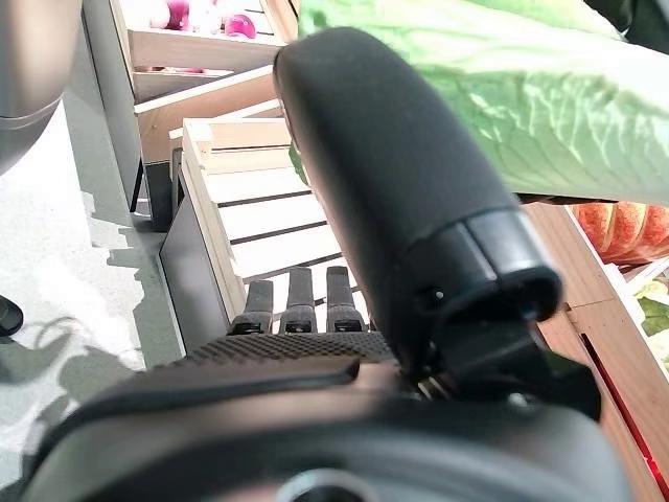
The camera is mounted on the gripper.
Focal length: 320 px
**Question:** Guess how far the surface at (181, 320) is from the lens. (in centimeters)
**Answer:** ~73.3 cm.

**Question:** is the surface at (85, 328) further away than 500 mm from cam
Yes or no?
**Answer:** Yes.

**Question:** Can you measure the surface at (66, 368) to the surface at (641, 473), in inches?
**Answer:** ~36.8 in.

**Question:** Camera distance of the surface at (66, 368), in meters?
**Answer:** ~0.591 m.

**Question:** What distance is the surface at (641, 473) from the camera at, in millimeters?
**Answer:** ~410 mm.

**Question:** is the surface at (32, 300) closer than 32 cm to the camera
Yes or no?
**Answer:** No.

